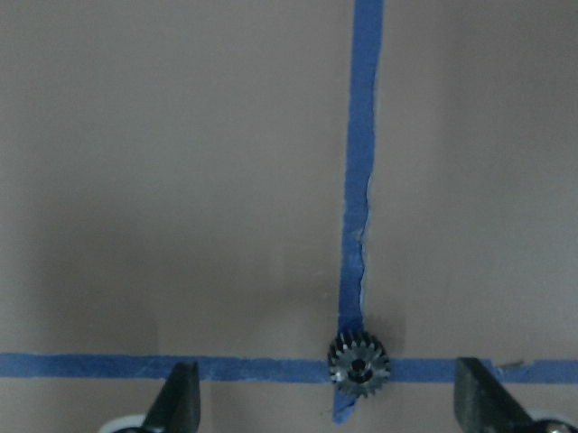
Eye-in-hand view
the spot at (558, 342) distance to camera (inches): 6.2
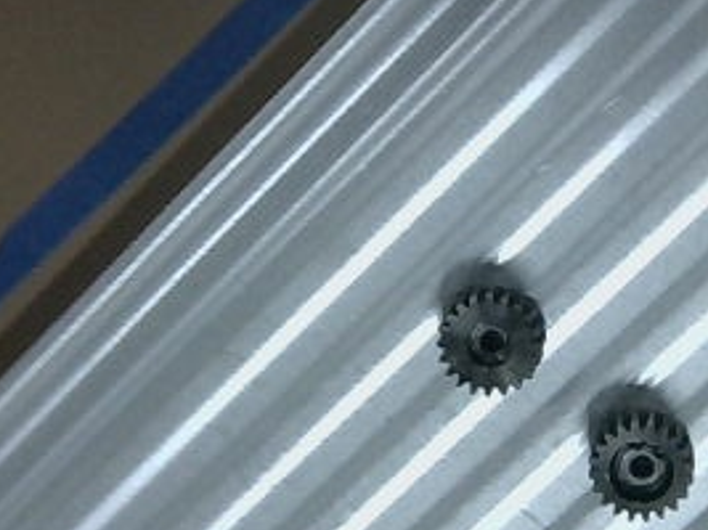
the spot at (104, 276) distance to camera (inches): 10.3
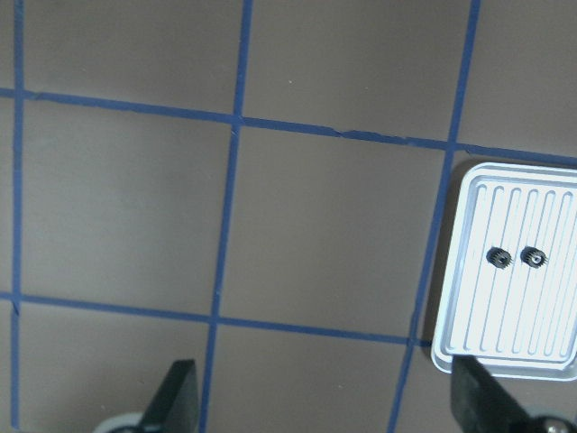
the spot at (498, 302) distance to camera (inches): 19.6
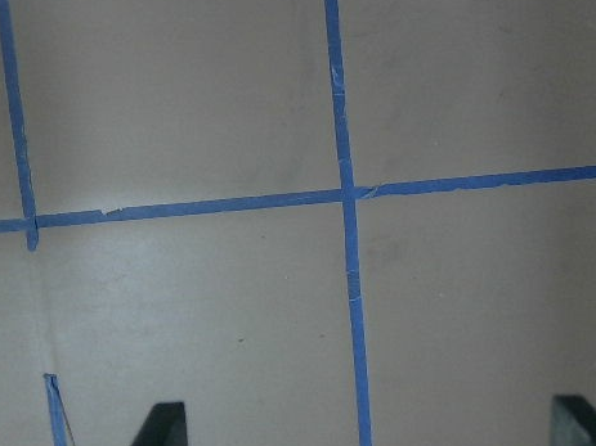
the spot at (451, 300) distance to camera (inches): 18.8
